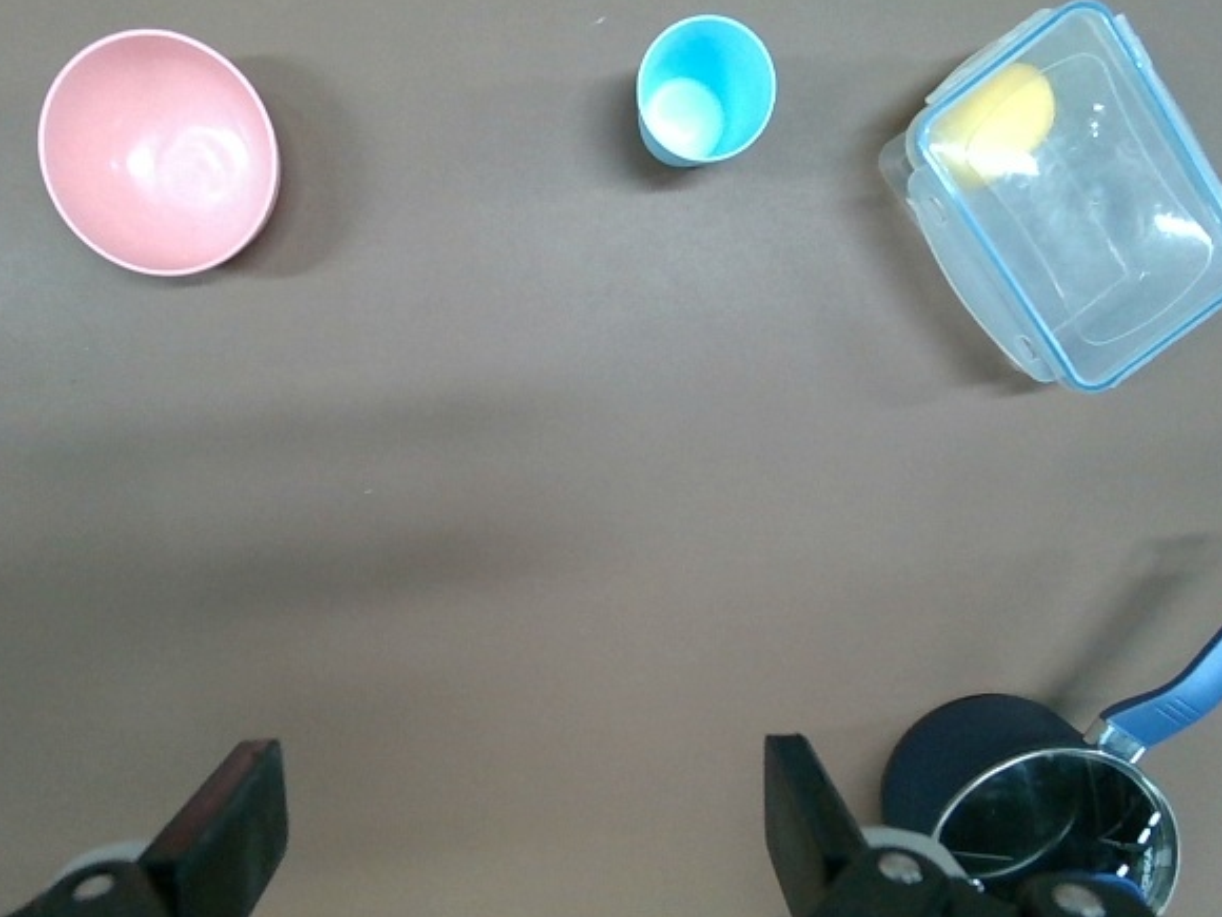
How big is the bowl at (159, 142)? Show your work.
Physical size ≈ 13.7 cm
Opposite edges: (55, 204), (260, 101)
Size in pixels = √((260 - 55)² + (204 - 101)²) = 229 px
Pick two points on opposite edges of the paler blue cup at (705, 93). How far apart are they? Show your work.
Physical size ≈ 8.9 cm
Opposite edges: (705, 15), (705, 163)
Size in pixels = 163 - 15 = 148 px
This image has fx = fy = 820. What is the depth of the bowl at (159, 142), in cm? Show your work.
Depth = focal length · physical size / size in pixels = 820 · 13.7 / 229 = 49.1 cm
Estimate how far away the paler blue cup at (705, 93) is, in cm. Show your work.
Depth = focal length · physical size / size in pixels = 820 · 8.9 / 148 = 49.3 cm
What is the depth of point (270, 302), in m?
0.54
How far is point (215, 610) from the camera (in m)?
0.57
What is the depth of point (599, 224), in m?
0.54
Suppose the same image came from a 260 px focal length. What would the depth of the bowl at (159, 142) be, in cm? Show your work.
Depth = focal length · physical size / size in pixels = 260 · 13.7 / 229 = 15.6 cm
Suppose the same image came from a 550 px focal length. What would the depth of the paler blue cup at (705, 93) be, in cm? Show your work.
Depth = focal length · physical size / size in pixels = 550 · 8.9 / 148 = 33.1 cm
